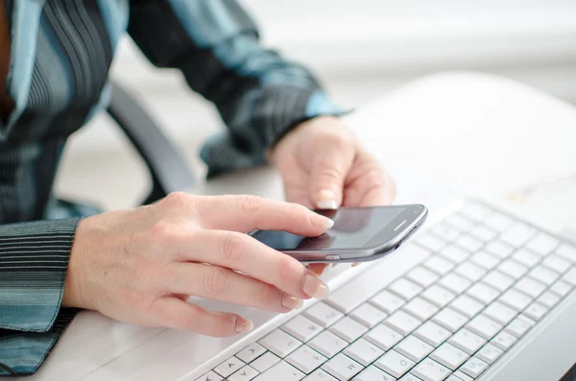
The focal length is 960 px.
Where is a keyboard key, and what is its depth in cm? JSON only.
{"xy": [301, 328], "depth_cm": 53.6}
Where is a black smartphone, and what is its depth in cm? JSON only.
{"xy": [350, 235], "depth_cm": 53.1}
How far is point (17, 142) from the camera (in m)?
0.68
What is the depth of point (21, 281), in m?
0.55
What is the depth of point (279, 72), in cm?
77.2
